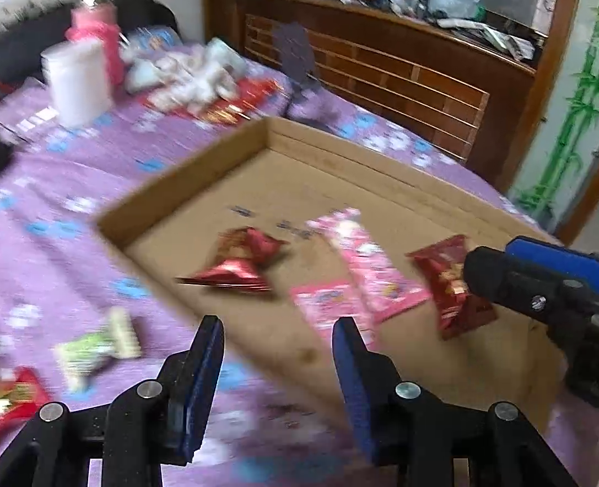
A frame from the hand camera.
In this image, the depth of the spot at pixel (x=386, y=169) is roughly 28.9 cm.
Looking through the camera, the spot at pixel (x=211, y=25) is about 137.3 cm away.
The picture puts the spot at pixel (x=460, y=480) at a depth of 13.8 cm.
